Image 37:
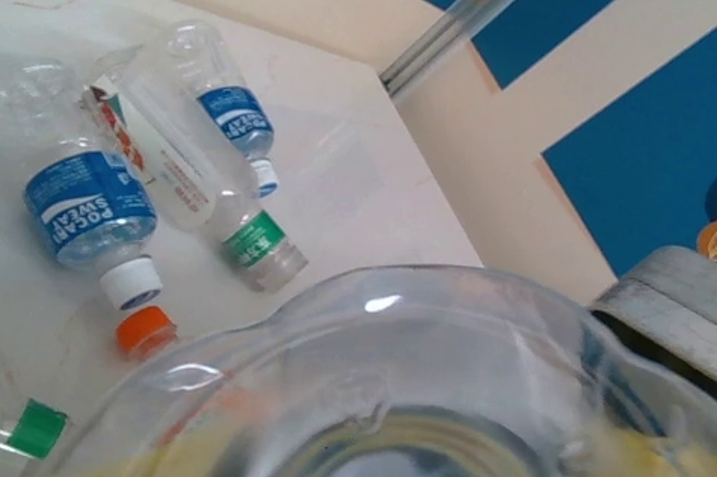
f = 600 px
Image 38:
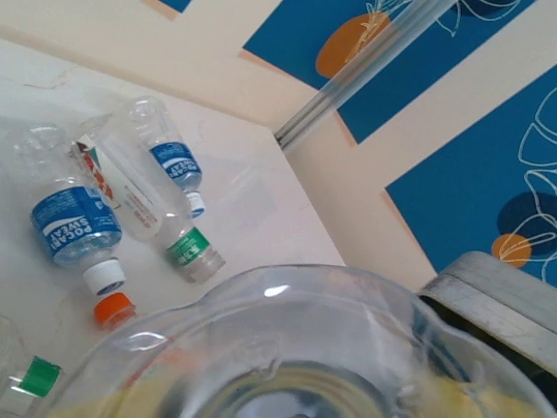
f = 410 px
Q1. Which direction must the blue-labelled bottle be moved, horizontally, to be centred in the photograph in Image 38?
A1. right

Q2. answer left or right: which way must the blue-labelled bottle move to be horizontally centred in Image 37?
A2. right

